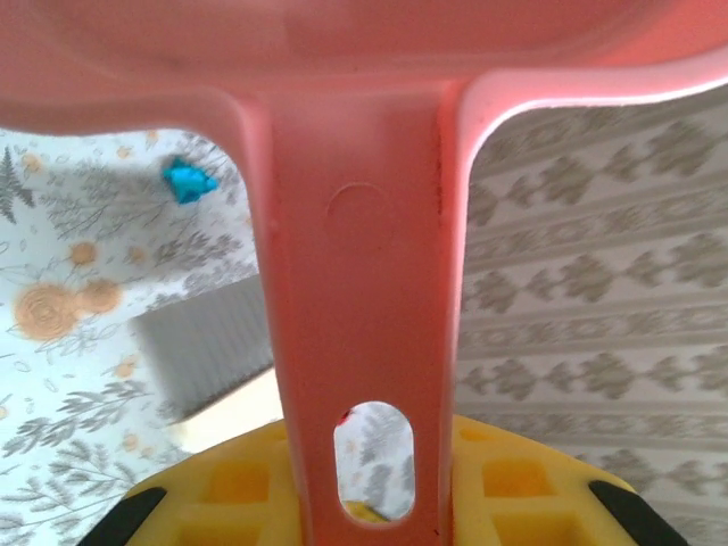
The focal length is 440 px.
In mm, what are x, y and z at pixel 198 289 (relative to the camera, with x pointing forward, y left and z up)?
(459, 176, -16)

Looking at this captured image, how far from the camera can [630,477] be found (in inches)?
23.88

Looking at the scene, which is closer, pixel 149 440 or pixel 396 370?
pixel 396 370

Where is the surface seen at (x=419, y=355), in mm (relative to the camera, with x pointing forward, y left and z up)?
(62, -7, -11)

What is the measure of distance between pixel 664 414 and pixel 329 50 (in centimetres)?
67.4

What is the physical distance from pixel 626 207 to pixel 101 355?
620mm

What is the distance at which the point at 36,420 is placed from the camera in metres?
0.33

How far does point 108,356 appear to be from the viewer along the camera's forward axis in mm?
380

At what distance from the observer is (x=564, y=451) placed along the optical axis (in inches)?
25.82

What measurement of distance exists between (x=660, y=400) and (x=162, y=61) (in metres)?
0.68

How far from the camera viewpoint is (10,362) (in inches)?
12.82

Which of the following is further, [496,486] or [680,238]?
[680,238]

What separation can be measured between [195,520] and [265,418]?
0.837 ft

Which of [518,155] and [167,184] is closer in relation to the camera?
[167,184]

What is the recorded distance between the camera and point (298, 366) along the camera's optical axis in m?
0.06

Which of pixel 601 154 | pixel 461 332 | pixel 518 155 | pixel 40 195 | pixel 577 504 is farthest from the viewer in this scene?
pixel 461 332

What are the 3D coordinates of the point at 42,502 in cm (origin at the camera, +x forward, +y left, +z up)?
(32.7, 24.2, -17.0)

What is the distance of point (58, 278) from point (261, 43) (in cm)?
37.1

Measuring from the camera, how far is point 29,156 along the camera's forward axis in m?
0.36

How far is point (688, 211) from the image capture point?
53.9 cm

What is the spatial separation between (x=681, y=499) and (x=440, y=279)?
71.7 centimetres

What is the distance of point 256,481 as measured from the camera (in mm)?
73

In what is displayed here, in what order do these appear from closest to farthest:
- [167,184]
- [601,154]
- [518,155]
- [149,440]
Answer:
1. [149,440]
2. [167,184]
3. [601,154]
4. [518,155]
